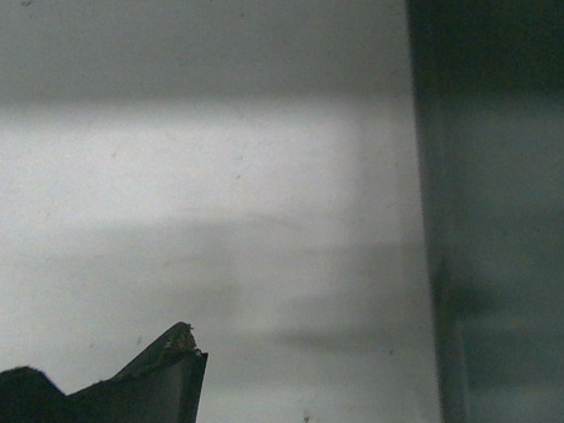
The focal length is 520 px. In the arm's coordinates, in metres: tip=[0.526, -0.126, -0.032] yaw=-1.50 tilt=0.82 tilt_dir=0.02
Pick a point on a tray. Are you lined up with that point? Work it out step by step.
Tray: pixel (438, 286)
Going straight down, the gripper lands at: (387, 348)
Offset right in the picture ≈ 0.015 m
Offset up in the picture ≈ 0.016 m
Picture right, in the arm's axes = (cos(yaw), sin(yaw)) = (cos(-1.50), sin(-1.50)) = (0.071, -0.997)
Picture up, in the arm's axes = (-sin(yaw), cos(yaw)) = (0.997, 0.071)
Move = offset right × picture right + offset up × picture up = 0.015 × (0.071, -0.997) + 0.016 × (0.997, 0.071) = (0.017, -0.014) m
New position = tip + move = (0.526, -0.126) + (0.017, -0.014) = (0.543, -0.140) m
Length of the move = √(0.017² + (-0.014)²) = 0.022 m
Lined up (within 0.02 m)? 0.022 ≥ 0.02, so no
